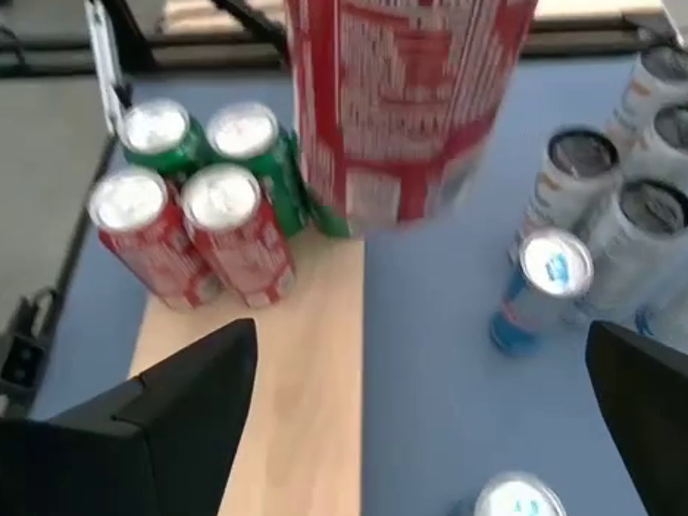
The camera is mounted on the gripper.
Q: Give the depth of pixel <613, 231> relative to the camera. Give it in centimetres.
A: I'd say 33.7 centimetres.
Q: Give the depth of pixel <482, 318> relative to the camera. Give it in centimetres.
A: I'd say 46.0 centimetres.
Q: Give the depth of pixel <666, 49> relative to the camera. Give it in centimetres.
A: I'd say 41.4 centimetres.
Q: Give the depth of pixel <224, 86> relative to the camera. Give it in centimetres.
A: I'd say 67.6 centimetres.
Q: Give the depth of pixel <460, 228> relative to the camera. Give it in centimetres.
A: I'd say 51.7 centimetres.
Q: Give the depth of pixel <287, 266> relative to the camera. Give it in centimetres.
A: I'd say 40.7 centimetres.
